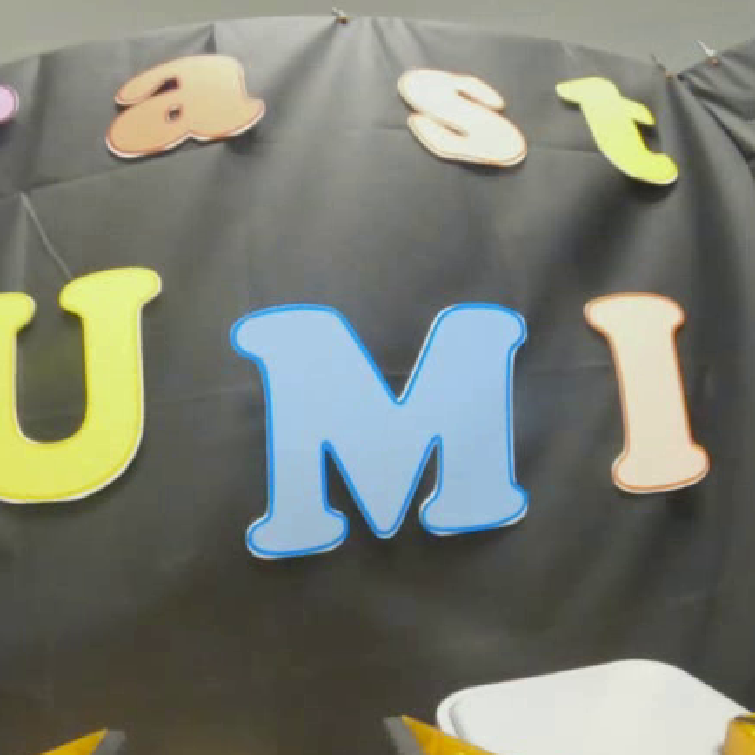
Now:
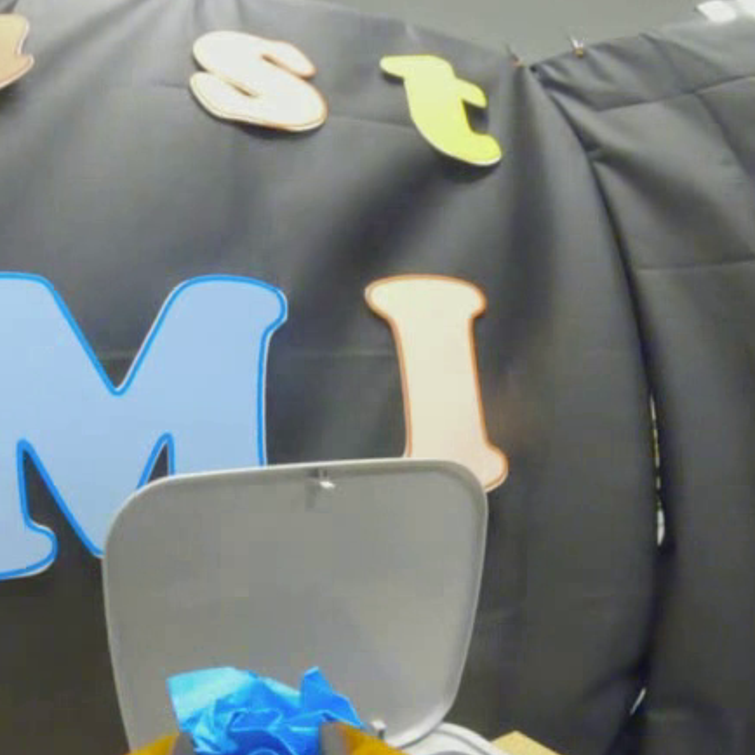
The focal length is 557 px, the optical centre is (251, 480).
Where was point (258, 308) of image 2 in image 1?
[504, 330]
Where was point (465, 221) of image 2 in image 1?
[657, 239]
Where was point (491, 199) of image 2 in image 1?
[675, 215]
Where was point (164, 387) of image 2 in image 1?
[435, 398]
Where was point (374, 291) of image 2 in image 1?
[591, 309]
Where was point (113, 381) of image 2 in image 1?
[395, 394]
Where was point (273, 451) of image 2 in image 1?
[519, 451]
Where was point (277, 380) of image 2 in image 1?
[520, 391]
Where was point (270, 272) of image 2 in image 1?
[509, 297]
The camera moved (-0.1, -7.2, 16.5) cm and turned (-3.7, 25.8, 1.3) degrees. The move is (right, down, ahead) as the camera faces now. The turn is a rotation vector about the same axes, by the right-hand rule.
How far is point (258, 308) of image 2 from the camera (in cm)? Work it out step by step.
Same point in image 1: (504, 330)
Lens distortion: too large to triangulate
Estimated depth ≈ 60.0 cm
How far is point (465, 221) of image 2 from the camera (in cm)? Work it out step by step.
Same point in image 1: (657, 239)
Lens distortion: too large to triangulate
Estimated depth ≈ 68.8 cm
